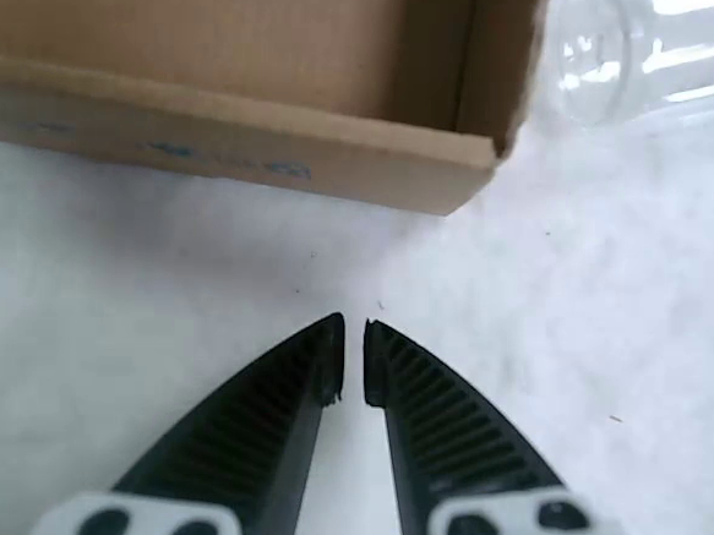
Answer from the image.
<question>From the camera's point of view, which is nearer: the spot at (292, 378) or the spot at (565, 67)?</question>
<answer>The spot at (292, 378) is the nearer one.</answer>
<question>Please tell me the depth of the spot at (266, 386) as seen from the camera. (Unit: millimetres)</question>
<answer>It's about 114mm away.</answer>
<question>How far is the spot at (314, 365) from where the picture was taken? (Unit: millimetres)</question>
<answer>The camera is 120mm from the spot at (314, 365).</answer>
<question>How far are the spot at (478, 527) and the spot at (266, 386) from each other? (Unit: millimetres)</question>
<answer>Close to 54mm.</answer>
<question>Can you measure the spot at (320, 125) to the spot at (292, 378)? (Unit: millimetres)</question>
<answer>Close to 53mm.</answer>
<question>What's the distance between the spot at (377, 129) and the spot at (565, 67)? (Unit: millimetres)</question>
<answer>Just about 91mm.</answer>
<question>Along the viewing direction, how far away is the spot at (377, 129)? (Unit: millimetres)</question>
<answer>Close to 99mm.</answer>
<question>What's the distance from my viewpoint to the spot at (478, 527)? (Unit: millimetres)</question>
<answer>Estimated at 75mm.</answer>
